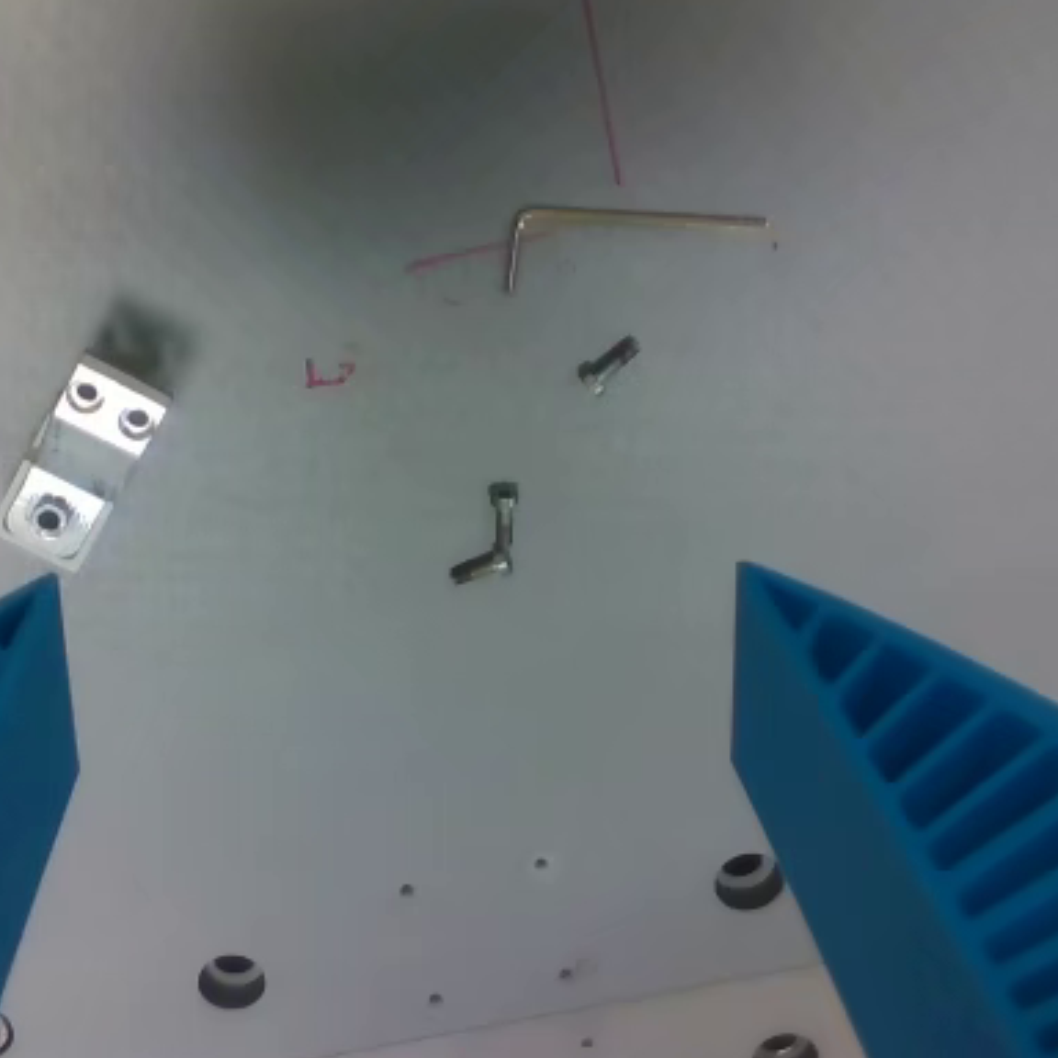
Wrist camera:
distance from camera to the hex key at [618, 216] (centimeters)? 36.9 centimeters
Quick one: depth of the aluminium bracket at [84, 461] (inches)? 14.2 inches
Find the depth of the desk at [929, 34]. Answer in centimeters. 35.5 centimeters
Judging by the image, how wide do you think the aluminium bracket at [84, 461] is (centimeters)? 2.1 centimeters
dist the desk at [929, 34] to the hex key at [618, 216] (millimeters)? 74 millimeters
